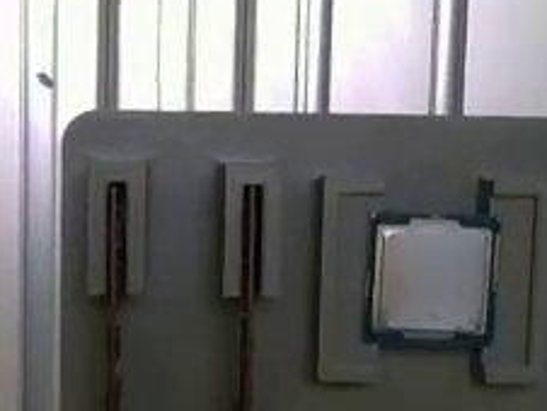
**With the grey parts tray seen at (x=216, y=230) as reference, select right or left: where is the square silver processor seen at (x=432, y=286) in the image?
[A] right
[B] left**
[A] right

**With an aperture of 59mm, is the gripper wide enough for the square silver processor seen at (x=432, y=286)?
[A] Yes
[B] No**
[A] Yes

